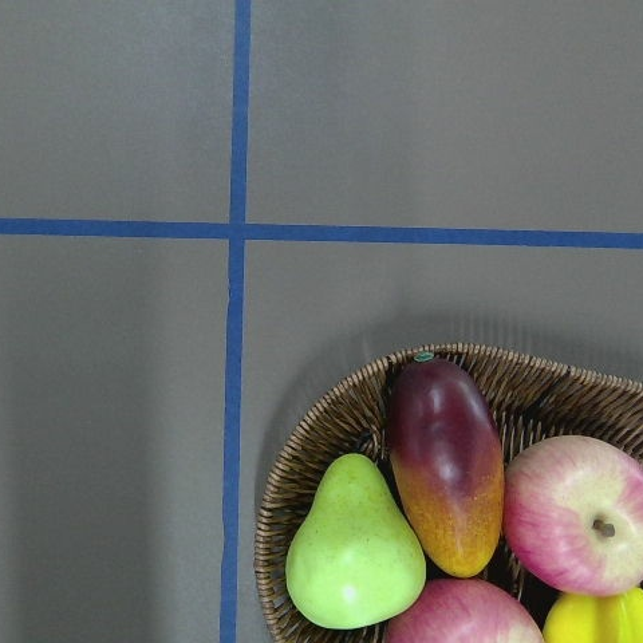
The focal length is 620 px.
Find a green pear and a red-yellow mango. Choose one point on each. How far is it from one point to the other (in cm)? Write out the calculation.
Green pear: at (354, 556), depth ≈ 31.8 cm
Red-yellow mango: at (446, 462), depth ≈ 31.5 cm
Difference across the image ≈ 6.8 cm
Depth difference = 31.8 − 31.5 = 0.3 cm
Distance = √(difference across the image² + depth difference²) = √(6.8² + 0.3²) = 6.8 cm
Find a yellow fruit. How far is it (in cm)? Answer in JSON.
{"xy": [611, 619], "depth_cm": 31.6}
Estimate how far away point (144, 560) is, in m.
0.383
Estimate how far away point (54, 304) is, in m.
0.387
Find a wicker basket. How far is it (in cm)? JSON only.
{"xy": [323, 436], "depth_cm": 36.4}
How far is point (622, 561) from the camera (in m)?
0.310
